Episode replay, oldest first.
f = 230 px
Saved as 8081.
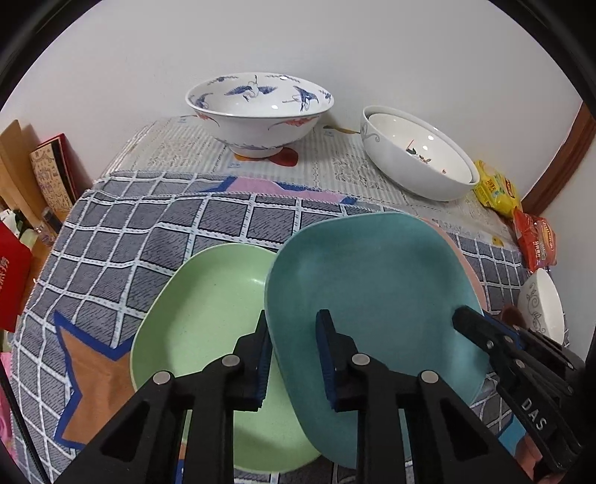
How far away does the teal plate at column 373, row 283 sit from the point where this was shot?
14.5 cm
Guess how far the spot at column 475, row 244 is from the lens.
24.3 cm
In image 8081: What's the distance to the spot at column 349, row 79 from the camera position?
27.7 cm
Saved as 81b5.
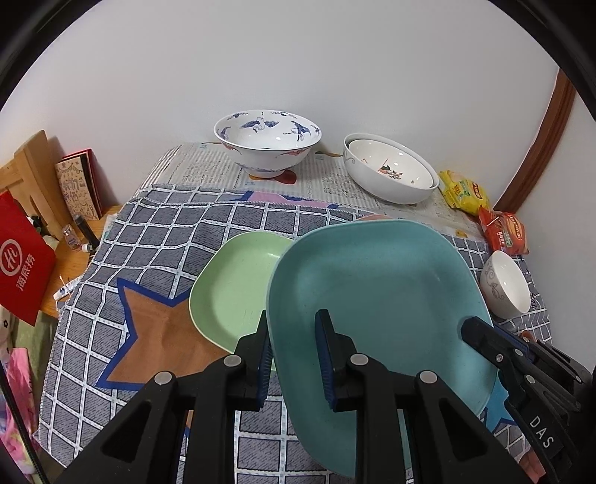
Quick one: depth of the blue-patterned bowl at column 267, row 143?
41.0 cm
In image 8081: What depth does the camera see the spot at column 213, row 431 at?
4.5 cm
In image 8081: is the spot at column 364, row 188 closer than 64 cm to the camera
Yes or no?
yes
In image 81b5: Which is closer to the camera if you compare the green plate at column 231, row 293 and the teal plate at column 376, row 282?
the teal plate
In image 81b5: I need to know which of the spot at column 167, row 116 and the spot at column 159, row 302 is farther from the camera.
the spot at column 167, row 116
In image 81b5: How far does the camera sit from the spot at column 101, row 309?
18.0 cm
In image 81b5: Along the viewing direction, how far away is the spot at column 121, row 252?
24.0 cm
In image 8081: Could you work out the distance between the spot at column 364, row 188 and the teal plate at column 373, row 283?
16.3 cm
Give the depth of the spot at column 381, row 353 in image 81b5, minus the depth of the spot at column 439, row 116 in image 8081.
-18.0 cm
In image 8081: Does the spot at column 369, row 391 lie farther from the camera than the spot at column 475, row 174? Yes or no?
no
